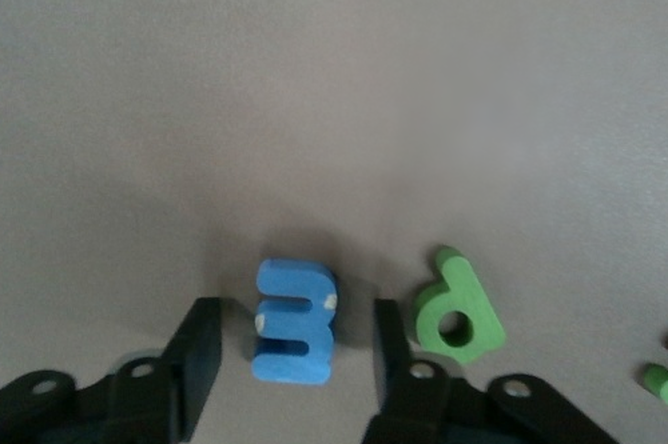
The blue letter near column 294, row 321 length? ~37 mm
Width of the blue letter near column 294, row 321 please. ~23 mm
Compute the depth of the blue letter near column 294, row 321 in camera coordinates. ~151 mm
